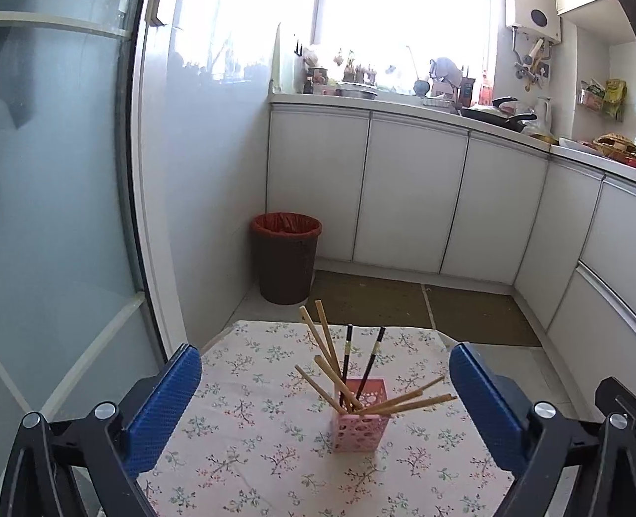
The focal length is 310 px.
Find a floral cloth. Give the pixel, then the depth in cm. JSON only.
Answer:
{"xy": [278, 484], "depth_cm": 33.2}

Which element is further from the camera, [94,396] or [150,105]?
[150,105]

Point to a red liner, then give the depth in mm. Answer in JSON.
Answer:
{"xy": [287, 224], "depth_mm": 1232}

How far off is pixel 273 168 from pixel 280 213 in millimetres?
194

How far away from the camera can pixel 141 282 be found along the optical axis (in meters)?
0.39

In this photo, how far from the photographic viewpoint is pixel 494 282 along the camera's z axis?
1.28 meters

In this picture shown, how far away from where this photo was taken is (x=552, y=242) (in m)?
0.96

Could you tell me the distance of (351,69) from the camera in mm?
1475

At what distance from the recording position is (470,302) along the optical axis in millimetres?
1246

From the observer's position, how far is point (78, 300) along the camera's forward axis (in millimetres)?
272

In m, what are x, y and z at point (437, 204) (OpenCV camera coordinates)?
(0.484, -0.221, 1.166)

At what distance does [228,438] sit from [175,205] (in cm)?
49.9

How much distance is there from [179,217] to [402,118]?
34.11 inches

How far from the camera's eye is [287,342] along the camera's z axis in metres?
0.60

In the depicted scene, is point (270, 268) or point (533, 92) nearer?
point (270, 268)

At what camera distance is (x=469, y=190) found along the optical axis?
3.663 ft

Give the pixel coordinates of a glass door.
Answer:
[30,186]

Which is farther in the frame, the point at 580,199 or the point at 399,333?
the point at 580,199

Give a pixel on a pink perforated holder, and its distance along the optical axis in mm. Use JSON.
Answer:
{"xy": [358, 421], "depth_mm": 354}

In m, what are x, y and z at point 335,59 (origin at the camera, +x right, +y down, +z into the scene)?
(0.089, -1.118, 1.459)

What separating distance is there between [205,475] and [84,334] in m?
0.25
